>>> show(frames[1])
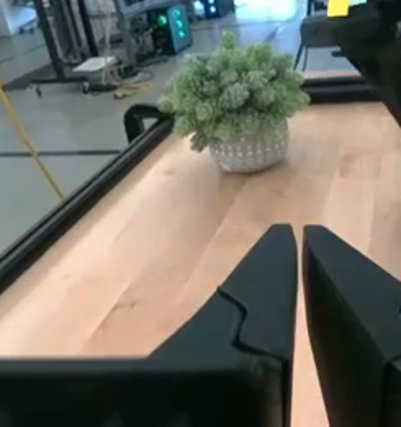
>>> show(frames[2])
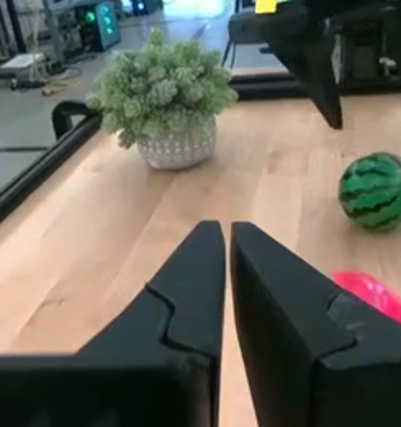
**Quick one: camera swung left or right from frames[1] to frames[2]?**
Right

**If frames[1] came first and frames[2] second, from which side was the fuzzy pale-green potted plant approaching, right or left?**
Right

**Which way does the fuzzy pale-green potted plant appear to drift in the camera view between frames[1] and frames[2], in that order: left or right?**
Left

